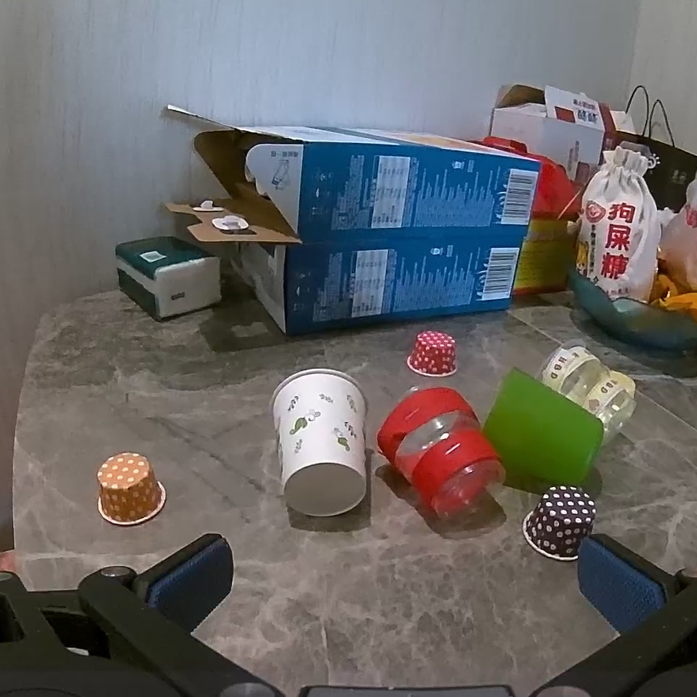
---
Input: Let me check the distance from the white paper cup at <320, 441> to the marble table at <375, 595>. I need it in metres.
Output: 0.097 m
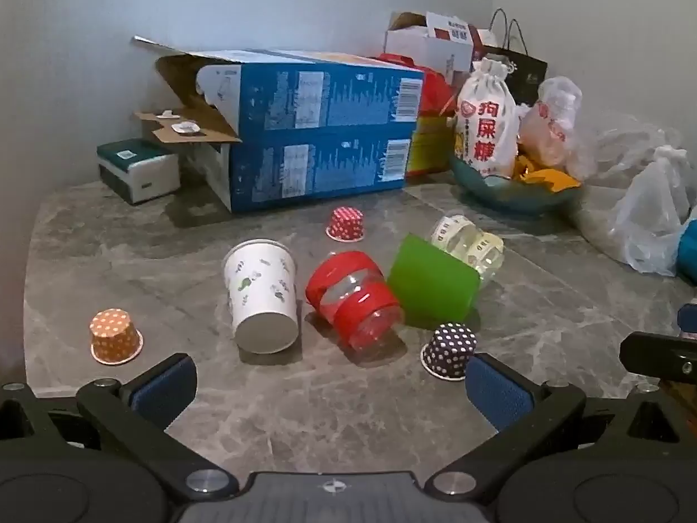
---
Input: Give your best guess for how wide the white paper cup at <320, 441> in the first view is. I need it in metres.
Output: 0.056 m
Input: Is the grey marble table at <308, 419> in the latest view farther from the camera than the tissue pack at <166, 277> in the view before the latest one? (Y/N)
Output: N
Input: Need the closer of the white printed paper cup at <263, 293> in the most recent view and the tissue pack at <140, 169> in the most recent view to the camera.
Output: the white printed paper cup
